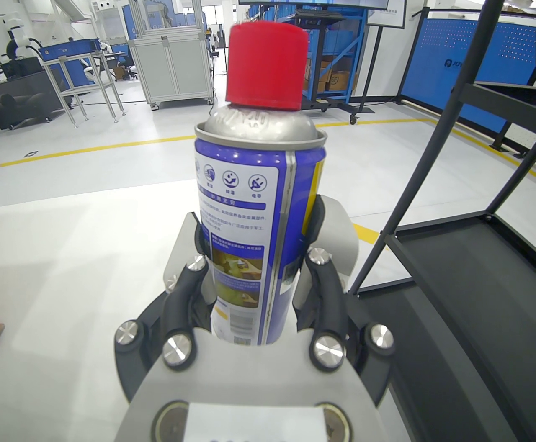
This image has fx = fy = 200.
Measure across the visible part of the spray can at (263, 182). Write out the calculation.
Physical size: about 5.4 cm
Opposite edges: (197, 181), (318, 184)
Size in the image = sqrt((318 - 197)^2 + (184 - 181)^2) = 121 px
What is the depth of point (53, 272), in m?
0.220
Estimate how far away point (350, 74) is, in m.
2.480
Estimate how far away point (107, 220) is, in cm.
27.5
